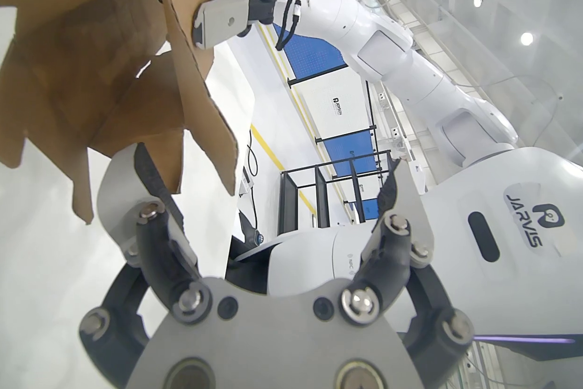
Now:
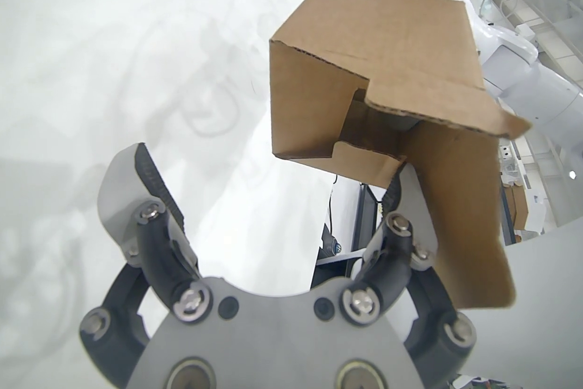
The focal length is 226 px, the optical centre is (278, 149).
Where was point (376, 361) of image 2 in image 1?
on the gripper
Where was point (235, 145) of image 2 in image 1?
hidden
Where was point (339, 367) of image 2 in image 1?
on the gripper
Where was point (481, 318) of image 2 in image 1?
hidden
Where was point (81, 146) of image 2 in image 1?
out of view
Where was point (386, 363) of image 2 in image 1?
on the gripper
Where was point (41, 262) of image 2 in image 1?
out of view
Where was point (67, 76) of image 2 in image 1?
out of view
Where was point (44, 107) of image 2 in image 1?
out of view
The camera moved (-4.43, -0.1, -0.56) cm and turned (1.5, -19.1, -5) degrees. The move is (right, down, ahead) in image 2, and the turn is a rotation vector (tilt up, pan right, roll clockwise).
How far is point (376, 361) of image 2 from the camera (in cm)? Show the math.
In image 1: it moves with the camera, so can't triangulate
Depth ≈ 4.7 cm
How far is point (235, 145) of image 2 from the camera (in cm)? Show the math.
In image 1: hidden, so can't triangulate
Depth ≈ 29.4 cm
